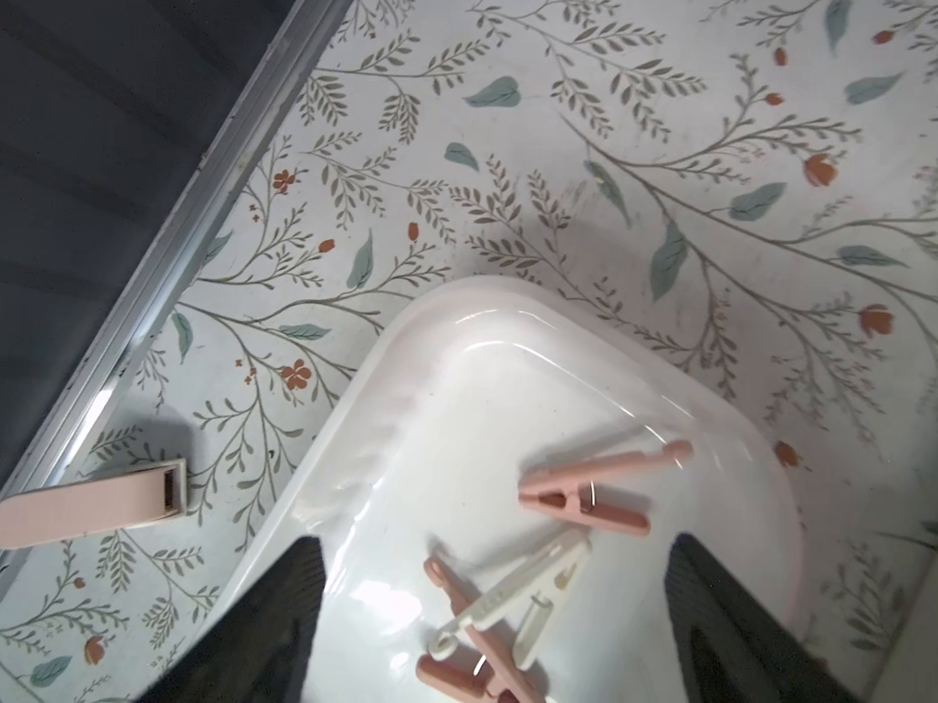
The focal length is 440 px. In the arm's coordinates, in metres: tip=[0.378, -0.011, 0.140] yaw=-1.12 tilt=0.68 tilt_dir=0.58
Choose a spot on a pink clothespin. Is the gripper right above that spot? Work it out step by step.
Pink clothespin: at (500, 663)
Going straight down, the gripper lands at: (518, 472)
Offset right in the image ≈ -0.008 m
Offset up in the image ≈ -0.073 m
Image right, in the arm's axes = (cos(yaw), sin(yaw)) = (cos(-1.12), sin(-1.12)) = (0.436, -0.900)
Image up, in the arm's axes = (-sin(yaw), cos(yaw)) = (0.900, 0.436)
Move = offset right × image right + offset up × image up = -0.008 × (0.436, -0.900) + (-0.073) × (0.900, 0.436) = (-0.069, -0.025) m
Target = tip + move = (0.378, -0.011) + (-0.069, -0.025) = (0.309, -0.036) m
Length of the move = √((-0.069)² + (-0.025)²) = 0.073 m
Lined up (within 0.02 m)? 0.073 ≥ 0.02, so no
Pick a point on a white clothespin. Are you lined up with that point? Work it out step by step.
White clothespin: at (506, 596)
Going straight down, the gripper lands at: (518, 472)
Offset right in the image ≈ -0.005 m
Offset up in the image ≈ -0.047 m
Image right, in the arm's axes = (cos(yaw), sin(yaw)) = (cos(-1.12), sin(-1.12)) = (0.436, -0.900)
Image up, in the arm's axes = (-sin(yaw), cos(yaw)) = (0.900, 0.436)
Move = offset right × image right + offset up × image up = -0.005 × (0.436, -0.900) + (-0.047) × (0.900, 0.436) = (-0.044, -0.016) m
Target = tip + move = (0.378, -0.011) + (-0.044, -0.016) = (0.334, -0.027) m
Length of the move = √((-0.044)² + (-0.016)²) = 0.047 m
Lined up (within 0.02 m)? 0.047 ≥ 0.02, so no
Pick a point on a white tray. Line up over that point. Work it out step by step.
White tray: at (462, 351)
Going straight down, the gripper lands at: (518, 472)
Offset right in the image ≈ -0.026 m
Offset up in the image ≈ 0.055 m
Image right, in the arm's axes = (cos(yaw), sin(yaw)) = (cos(-1.12), sin(-1.12)) = (0.436, -0.900)
Image up, in the arm's axes = (-sin(yaw), cos(yaw)) = (0.900, 0.436)
Move = offset right × image right + offset up × image up = -0.026 × (0.436, -0.900) + 0.055 × (0.900, 0.436) = (0.038, 0.047) m
Target = tip + move = (0.378, -0.011) + (0.038, 0.047) = (0.416, 0.036) m
Length of the move = √(0.038² + 0.047²) = 0.060 m
Lined up to begin with (within 0.02 m)? 0.060 ≥ 0.02, so no
